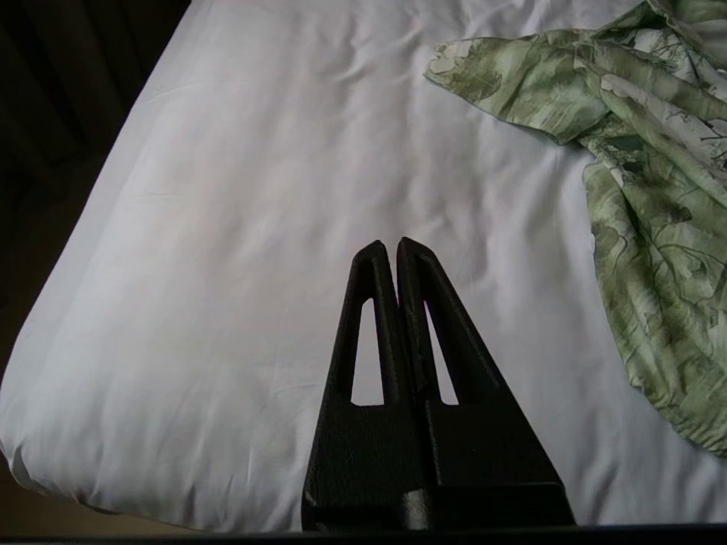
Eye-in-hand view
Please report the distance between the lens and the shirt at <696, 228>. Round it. 14 in
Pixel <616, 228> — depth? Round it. 15 in
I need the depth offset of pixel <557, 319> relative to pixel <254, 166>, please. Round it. -3 in
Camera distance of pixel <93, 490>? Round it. 12 in
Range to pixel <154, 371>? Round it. 13 in
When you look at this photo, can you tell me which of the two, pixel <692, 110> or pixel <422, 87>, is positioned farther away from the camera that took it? pixel <422, 87>
